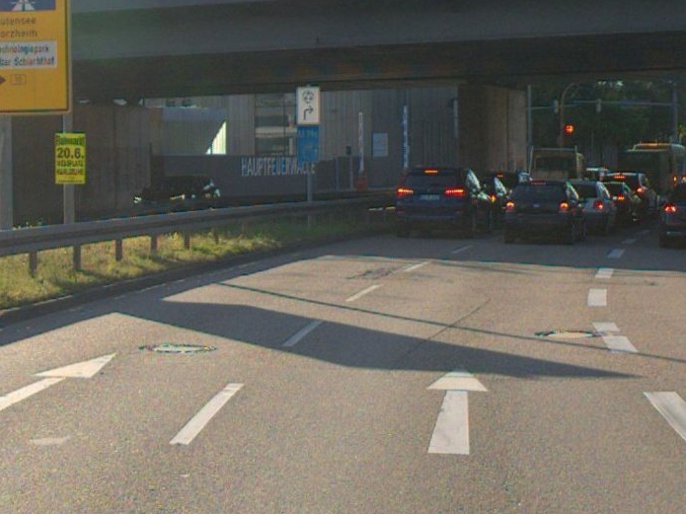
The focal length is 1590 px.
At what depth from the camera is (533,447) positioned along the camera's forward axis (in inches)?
383

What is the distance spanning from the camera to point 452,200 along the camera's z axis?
129ft

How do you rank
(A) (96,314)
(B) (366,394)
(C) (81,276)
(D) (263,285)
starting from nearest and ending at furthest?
(B) (366,394), (A) (96,314), (C) (81,276), (D) (263,285)

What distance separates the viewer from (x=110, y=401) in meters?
11.3

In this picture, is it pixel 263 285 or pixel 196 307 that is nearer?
pixel 196 307

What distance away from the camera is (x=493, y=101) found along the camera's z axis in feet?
212

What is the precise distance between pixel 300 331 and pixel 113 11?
33697 mm

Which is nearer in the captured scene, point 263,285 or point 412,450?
point 412,450

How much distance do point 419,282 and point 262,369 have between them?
36.2 feet

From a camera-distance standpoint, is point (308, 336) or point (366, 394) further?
point (308, 336)

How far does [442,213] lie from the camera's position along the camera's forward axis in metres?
39.4

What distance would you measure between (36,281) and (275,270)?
6.77 m

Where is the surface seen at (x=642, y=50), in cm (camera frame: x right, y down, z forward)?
(941, -619, 4997)

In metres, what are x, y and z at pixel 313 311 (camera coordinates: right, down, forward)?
(-0.36, 0.62, 19.36)

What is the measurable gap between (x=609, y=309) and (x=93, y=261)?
868 centimetres

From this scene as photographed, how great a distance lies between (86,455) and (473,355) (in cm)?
629

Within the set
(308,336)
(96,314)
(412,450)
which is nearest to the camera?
(412,450)

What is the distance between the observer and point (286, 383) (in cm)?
1236

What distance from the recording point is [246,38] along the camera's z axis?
46.8 m

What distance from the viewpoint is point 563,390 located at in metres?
12.4

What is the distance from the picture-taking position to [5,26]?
1040 inches

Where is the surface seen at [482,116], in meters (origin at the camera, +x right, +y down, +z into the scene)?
(5.55, -5.32, 63.30)

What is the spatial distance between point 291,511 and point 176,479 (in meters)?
0.91
